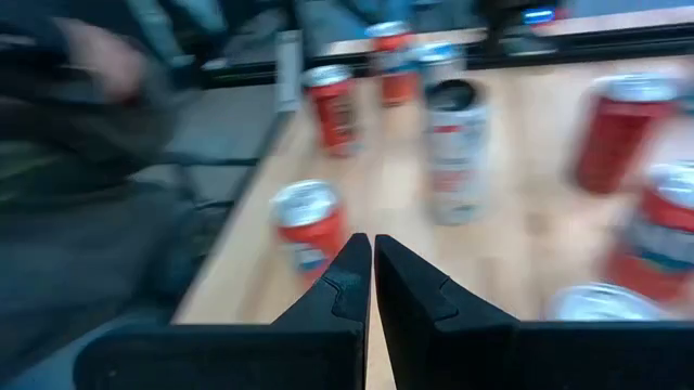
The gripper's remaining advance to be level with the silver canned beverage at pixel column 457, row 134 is 8.6 inches.
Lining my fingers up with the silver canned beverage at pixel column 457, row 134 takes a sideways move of 3.5 inches to the right.
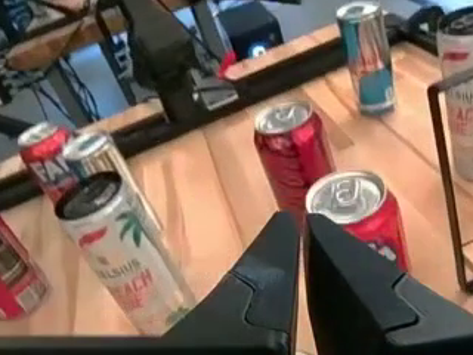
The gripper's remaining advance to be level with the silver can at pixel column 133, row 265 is 8.6 inches.
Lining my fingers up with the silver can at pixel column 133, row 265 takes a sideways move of 4.4 inches to the left.
